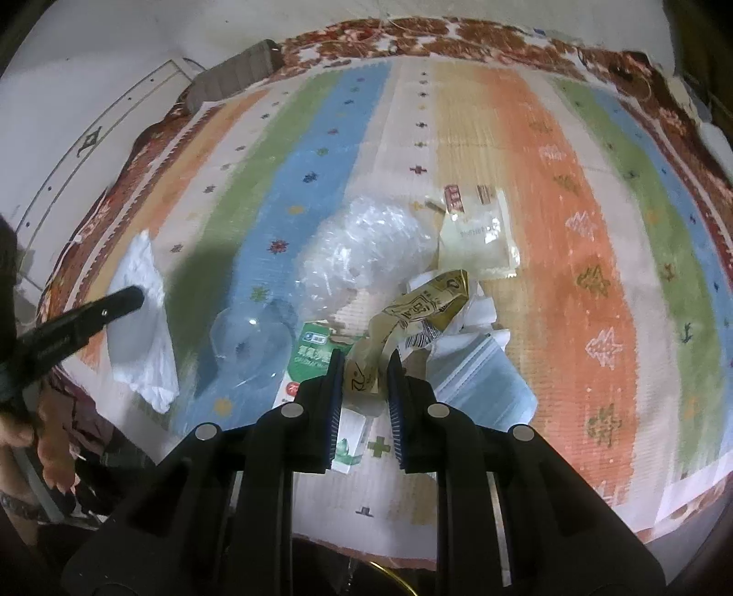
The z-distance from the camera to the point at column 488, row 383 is 6.7 in.
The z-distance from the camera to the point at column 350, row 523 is 6.2 in.
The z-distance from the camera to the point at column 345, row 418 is 6.8 in.
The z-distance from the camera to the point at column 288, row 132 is 17.2 in.
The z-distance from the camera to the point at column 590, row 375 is 6.8 in.
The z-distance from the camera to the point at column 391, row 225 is 8.1 in.
